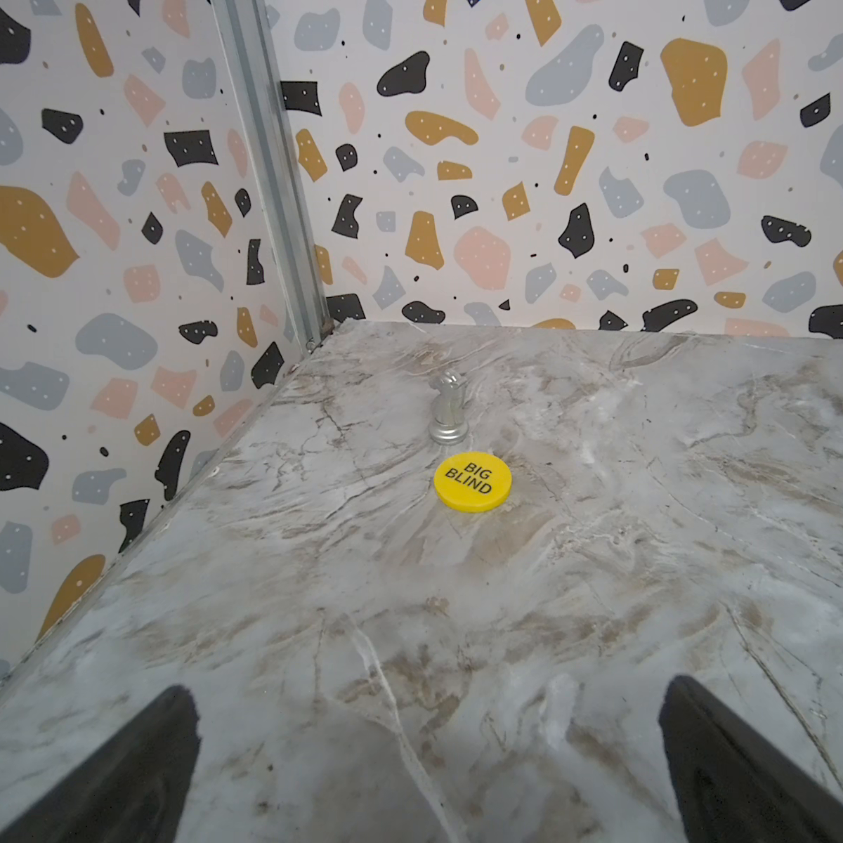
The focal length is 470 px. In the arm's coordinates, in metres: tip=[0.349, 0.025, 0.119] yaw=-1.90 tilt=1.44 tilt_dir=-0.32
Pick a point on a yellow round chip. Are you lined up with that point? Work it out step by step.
Yellow round chip: at (471, 482)
Where the gripper would land if lowered vertically: below the picture
Gap right in the picture ~ 0.023 m
Gap up in the picture ~ 0.189 m
Picture right, in the arm's axes = (cos(yaw), sin(yaw)) = (cos(-1.90), sin(-1.90)) = (-0.323, -0.946)
Picture up, in the arm's axes = (-sin(yaw), cos(yaw)) = (0.946, -0.323)
Move = gap right * picture right + gap up * picture up = 0.023 * (-0.323, -0.946) + 0.189 * (0.946, -0.323) = (0.171, -0.083) m
New position = tip + move = (0.349, 0.025) + (0.171, -0.083) = (0.520, -0.058) m
Length of the move = sqrt(0.171**2 + (-0.083)**2) = 0.190 m
Lined up (within 0.02 m)? 0.190 >= 0.02, so no
